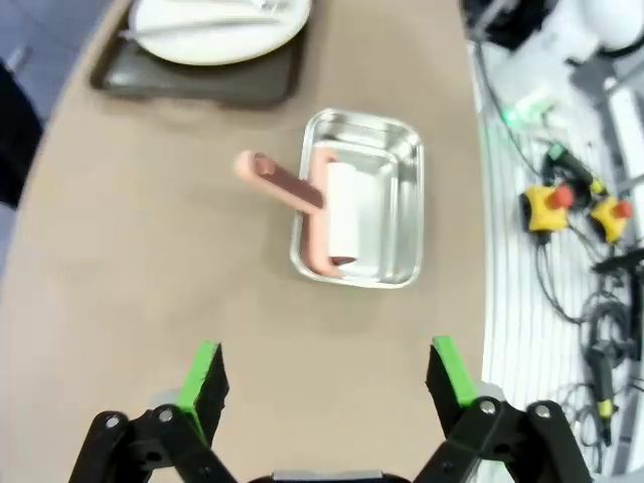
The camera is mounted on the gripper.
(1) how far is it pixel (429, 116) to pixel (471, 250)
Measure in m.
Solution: Around 0.19 m.
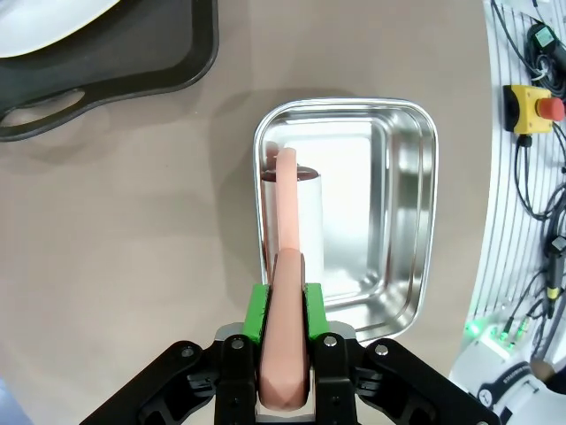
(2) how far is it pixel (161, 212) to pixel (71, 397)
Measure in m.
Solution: Around 0.27 m.
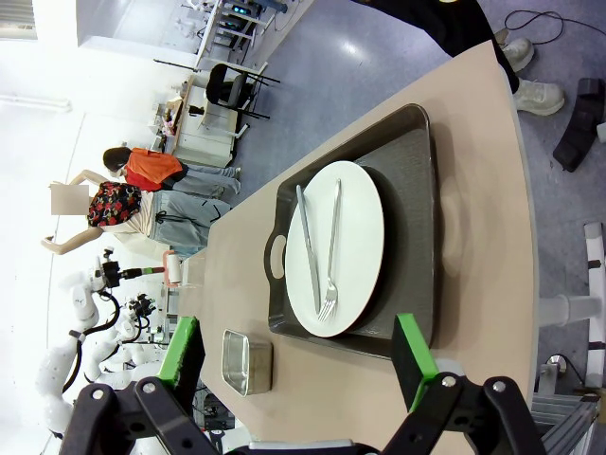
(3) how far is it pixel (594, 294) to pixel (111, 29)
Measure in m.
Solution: Around 5.57 m.
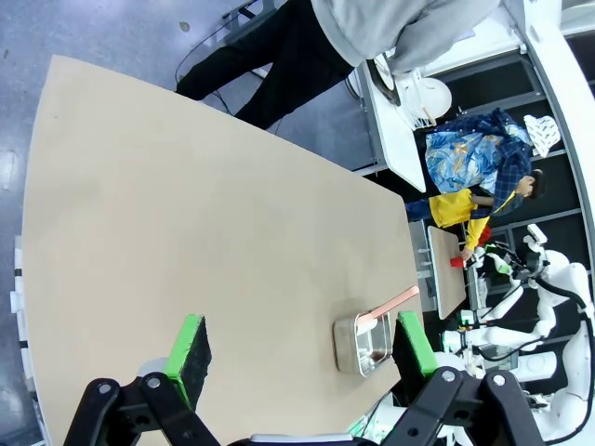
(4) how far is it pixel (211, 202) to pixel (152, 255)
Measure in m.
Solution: Around 0.13 m.
